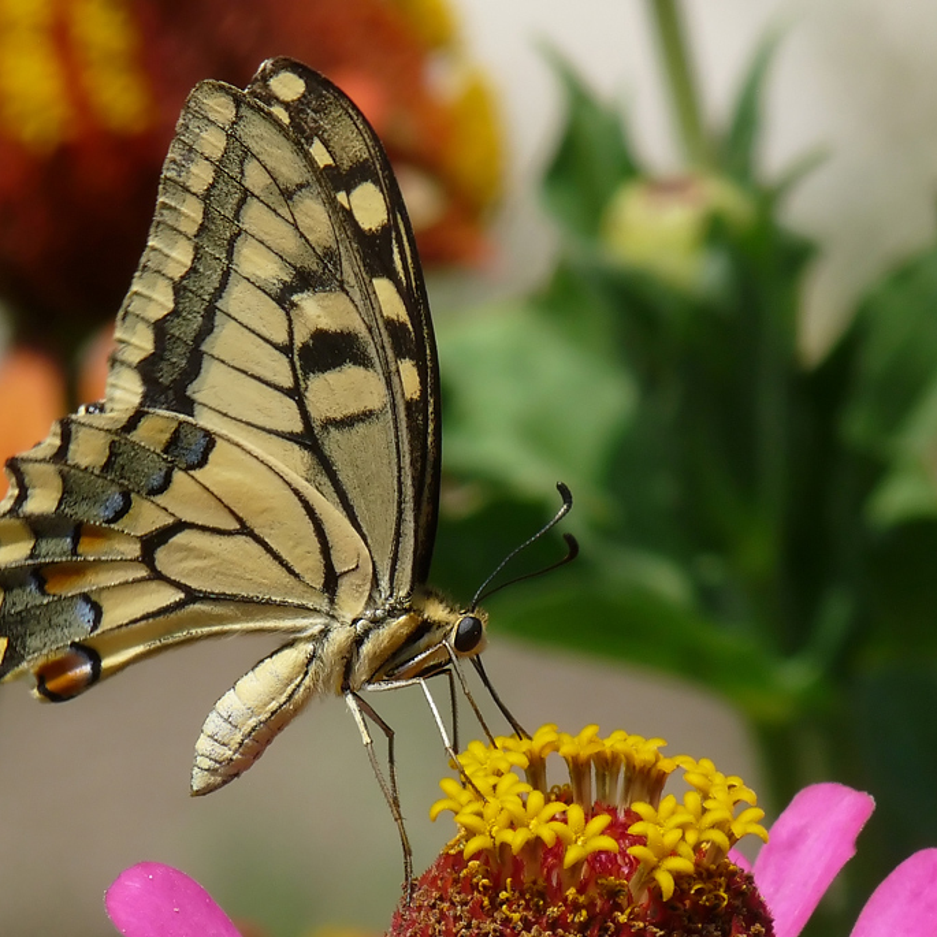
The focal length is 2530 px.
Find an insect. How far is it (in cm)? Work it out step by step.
Position in the image: (242, 446)
Edges: (197, 794), (328, 85)
Size in the image = √((328 - 197)² + (794 - 85)²) = 721 px
Real size ≈ 5.9 cm
Depth = focal length × real size / size in the image = 2530 × 5.9 / 721 = 20.7 cm
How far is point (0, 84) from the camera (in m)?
0.243
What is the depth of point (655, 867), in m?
0.164
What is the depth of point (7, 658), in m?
0.204
